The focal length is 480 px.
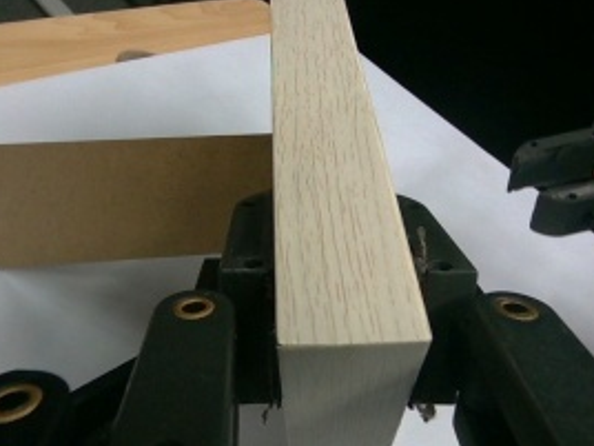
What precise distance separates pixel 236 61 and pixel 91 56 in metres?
0.129

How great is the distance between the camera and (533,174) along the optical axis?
0.710ft

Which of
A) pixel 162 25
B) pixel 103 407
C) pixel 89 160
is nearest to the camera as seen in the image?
pixel 103 407

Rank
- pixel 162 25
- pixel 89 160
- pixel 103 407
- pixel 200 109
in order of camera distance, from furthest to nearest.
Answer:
pixel 162 25 > pixel 200 109 > pixel 89 160 > pixel 103 407

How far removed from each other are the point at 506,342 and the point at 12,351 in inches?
8.74

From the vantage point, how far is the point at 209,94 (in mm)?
404

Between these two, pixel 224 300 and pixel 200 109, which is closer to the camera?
pixel 224 300

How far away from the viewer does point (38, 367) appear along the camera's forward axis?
0.215m

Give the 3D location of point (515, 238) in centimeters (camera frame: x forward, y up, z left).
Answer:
(44.2, -1.4, -19.8)

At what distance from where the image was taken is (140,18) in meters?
0.477

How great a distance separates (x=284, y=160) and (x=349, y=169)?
12 millimetres

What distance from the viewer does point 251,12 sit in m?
0.580

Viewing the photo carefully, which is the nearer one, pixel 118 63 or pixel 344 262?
pixel 344 262

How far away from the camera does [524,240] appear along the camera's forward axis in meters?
0.447

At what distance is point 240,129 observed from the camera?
388 millimetres

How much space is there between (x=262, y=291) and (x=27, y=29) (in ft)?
1.394

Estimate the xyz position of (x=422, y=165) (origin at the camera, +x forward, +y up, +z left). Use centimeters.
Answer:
(46.4, 5.5, -11.9)

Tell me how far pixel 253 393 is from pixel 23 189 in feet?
0.646

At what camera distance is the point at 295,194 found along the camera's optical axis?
0.081 m

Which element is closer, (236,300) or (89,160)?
(236,300)

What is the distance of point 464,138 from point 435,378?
0.501 metres

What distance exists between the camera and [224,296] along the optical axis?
0.076m

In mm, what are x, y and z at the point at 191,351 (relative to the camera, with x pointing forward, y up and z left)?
(63, -17, 14)
